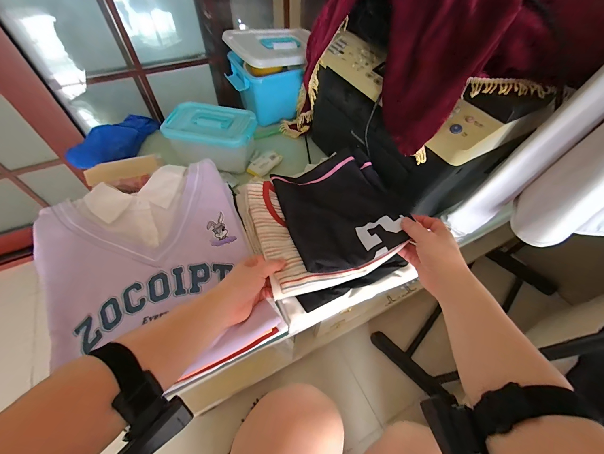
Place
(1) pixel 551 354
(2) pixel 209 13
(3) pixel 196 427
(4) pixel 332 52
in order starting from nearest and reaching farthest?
(1) pixel 551 354 → (4) pixel 332 52 → (3) pixel 196 427 → (2) pixel 209 13

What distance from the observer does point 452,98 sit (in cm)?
35.6

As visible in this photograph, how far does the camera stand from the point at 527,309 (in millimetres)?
964

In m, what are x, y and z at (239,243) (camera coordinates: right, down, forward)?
(-0.106, 0.028, 0.440)

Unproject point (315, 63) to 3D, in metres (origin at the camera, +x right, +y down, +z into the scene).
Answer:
(0.030, -0.351, 0.561)

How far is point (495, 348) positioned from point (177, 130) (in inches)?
26.24

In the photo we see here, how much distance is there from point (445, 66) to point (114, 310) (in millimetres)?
560

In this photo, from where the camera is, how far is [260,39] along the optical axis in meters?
0.686

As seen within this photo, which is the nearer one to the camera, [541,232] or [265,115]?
[541,232]

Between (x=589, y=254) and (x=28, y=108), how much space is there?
168.3cm

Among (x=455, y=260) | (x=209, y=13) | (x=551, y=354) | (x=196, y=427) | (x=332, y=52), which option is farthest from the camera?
(x=209, y=13)

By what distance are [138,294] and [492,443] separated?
41.7 cm

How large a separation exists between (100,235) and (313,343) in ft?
1.778

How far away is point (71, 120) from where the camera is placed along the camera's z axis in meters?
0.777

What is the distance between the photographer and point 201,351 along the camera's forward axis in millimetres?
321

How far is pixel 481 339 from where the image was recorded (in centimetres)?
25.2

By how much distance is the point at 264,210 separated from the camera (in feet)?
1.573

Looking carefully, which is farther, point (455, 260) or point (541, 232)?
point (541, 232)

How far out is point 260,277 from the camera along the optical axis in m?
0.374

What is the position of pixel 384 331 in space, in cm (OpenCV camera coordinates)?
(26.6, 33.7, 83.9)

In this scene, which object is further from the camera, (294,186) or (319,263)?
(294,186)

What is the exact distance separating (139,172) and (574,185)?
2.479ft

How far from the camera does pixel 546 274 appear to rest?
918 millimetres
